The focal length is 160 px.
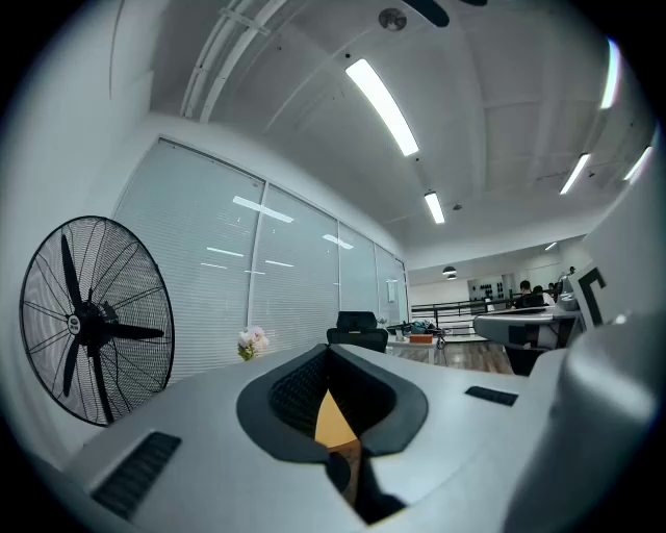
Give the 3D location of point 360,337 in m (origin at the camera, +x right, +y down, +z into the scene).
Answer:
(0.242, 0.603, 1.256)

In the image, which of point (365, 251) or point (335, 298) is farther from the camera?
point (365, 251)

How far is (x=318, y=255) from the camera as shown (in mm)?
1835

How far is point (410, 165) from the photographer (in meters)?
2.589

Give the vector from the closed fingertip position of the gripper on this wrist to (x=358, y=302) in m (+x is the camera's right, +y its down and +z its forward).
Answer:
(0.391, 0.484, 2.208)

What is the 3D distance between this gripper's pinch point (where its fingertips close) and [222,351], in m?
1.258

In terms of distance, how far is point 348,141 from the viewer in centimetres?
217.3

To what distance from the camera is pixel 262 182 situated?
1.402m

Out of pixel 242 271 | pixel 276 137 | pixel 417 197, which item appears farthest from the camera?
pixel 417 197

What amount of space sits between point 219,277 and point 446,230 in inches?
212.44

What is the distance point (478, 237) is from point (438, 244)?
46.66 inches

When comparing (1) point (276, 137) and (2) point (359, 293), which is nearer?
(1) point (276, 137)

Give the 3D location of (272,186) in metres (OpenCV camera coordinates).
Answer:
(-0.621, -0.832, 1.475)

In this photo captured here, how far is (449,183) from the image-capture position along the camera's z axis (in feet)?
9.541

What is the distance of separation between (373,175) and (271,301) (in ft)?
9.944

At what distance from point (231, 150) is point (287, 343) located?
1906 mm

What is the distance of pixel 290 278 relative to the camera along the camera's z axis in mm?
1489

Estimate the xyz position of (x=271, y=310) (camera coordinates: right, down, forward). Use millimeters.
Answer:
(-521, 377, 1273)

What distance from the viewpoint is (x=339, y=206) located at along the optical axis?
238.2cm

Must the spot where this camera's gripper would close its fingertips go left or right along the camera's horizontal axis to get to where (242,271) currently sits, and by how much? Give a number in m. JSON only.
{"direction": "left", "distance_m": 0.716}

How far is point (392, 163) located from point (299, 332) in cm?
323.0

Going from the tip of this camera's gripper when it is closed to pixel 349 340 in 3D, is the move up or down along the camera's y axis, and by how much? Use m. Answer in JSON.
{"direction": "down", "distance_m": 0.591}

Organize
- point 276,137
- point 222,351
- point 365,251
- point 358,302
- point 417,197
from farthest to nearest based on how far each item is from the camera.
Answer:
point 417,197, point 365,251, point 358,302, point 276,137, point 222,351

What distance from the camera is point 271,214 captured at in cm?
142.6

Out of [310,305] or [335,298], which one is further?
[335,298]

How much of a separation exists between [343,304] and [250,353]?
5.253ft

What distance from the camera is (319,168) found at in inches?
84.88
